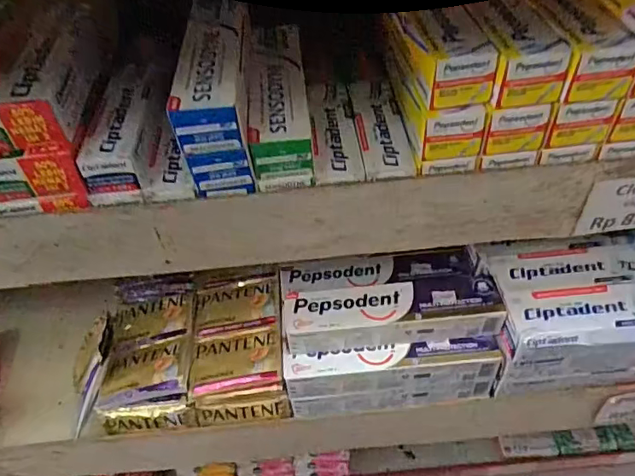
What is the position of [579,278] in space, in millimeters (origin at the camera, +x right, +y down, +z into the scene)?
(249, 39, 478)

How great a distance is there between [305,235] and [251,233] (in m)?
0.044

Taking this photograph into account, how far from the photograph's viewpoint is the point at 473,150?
0.370 m

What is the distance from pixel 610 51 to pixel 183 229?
1.058 feet

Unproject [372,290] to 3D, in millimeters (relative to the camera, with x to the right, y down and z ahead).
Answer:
(53, 50, 480)

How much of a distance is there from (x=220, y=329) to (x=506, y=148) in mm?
330

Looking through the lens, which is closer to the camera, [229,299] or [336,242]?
[336,242]

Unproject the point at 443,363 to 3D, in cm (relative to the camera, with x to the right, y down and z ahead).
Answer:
(11.8, 11.8, 47.0)

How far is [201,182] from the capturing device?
1.200ft

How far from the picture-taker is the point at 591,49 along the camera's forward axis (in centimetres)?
32.3

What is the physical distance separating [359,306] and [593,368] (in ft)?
0.768

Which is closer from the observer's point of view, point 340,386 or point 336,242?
point 336,242

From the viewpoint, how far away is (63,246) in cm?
40.2

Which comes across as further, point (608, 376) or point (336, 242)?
point (608, 376)

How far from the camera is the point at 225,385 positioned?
491mm

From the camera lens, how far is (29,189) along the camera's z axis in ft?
1.186

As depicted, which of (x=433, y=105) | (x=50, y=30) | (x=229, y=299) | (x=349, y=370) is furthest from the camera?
(x=229, y=299)

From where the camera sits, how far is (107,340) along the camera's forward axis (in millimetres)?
531

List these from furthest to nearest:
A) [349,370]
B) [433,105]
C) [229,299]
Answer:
[229,299] → [349,370] → [433,105]

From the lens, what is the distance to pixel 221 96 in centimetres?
32.9

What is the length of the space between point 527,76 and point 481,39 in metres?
0.040

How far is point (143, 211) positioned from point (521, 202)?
298mm

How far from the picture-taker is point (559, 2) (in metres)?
0.371
